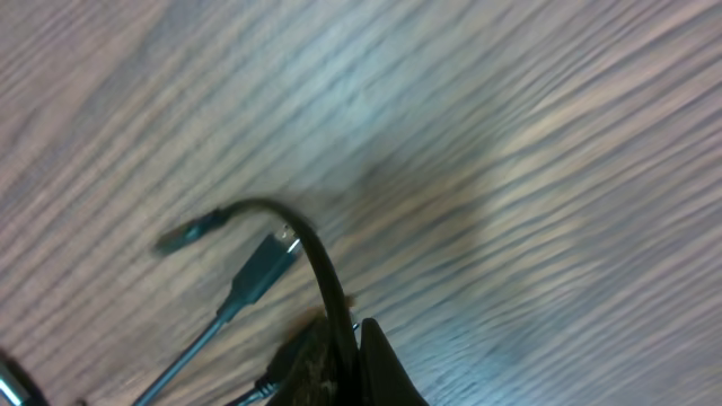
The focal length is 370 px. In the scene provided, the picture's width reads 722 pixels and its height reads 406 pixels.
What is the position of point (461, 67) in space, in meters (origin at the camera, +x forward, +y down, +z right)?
(0.142, -0.052, 0.041)

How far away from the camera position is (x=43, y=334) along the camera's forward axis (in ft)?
0.537

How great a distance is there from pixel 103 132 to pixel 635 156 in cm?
21.7

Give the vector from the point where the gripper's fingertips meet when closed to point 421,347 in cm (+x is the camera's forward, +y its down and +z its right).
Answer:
(6.1, 2.8, 2.7)

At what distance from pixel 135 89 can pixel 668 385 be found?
25.4 cm

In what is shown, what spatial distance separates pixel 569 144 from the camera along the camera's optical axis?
144mm

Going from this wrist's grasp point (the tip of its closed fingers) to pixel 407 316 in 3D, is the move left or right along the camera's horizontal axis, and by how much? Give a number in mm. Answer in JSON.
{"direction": "right", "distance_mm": 21}

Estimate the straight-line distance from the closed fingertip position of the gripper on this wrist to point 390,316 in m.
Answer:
0.064

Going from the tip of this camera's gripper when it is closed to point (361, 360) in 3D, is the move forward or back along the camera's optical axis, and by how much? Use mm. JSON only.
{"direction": "back", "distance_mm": 23}

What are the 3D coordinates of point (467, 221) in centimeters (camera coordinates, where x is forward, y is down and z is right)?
(14.9, 0.8, 4.5)

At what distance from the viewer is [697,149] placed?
0.141 metres

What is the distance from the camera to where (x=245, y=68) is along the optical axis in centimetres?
14.6

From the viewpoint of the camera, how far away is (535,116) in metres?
0.143

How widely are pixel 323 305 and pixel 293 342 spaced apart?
2.2 cm

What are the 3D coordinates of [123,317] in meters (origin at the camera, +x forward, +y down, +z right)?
(0.161, 0.052, -0.104)

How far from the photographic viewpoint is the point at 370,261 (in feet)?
0.501

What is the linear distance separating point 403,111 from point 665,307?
134 millimetres

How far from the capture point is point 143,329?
16.1 centimetres

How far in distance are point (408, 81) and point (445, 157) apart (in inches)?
1.30

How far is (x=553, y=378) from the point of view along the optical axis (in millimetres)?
155

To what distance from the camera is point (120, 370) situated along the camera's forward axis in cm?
16.4

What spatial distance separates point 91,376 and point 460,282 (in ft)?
0.560
